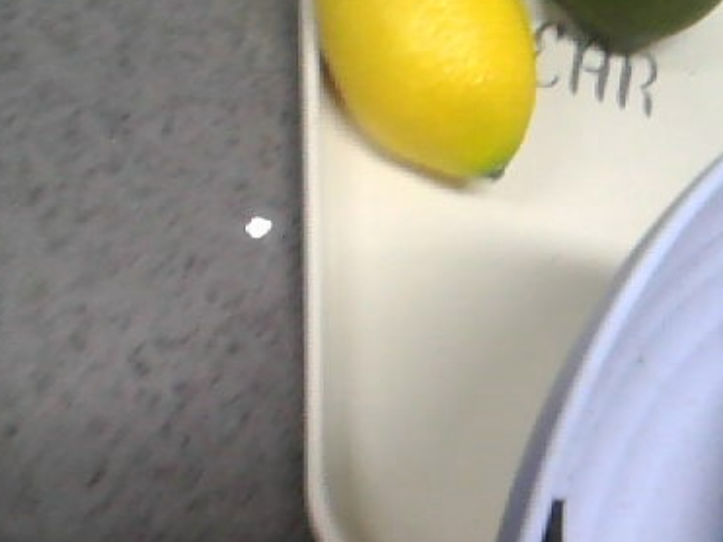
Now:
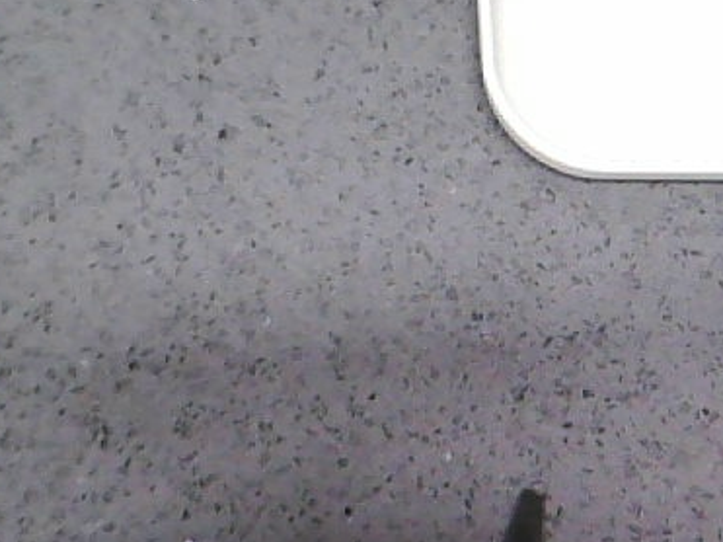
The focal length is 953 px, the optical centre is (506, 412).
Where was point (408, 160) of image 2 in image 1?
out of view
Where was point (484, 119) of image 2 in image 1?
[297, 538]
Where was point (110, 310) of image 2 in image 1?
out of view
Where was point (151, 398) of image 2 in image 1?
out of view
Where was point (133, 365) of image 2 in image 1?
out of view
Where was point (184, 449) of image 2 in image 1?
out of view
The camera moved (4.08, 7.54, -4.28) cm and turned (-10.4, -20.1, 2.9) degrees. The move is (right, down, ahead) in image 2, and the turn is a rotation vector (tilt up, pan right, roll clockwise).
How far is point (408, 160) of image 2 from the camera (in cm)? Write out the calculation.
In image 1: out of view, so can't triangulate
Depth by eye ≈ 28.1 cm
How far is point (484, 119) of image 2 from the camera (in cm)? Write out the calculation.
In image 1: (297, 538)
Lens distortion: small
With the camera's turn undone = (297, 538) rotated by (10.4, 20.1, -2.9) degrees = (639, 364)
Shift in y = 364 − 119 = 245 px
Pixels from centre = 364 − 412 = -48 px
Depth = (focal length × move down − pixels from centre × move ahead) ÷ shift = (953 × 7.54 − (-48) × (-4.28)) ÷ 245 = (7185.62 − 205.44) ÷ 245 = 6980.18 ÷ 245 = 28.5 cm
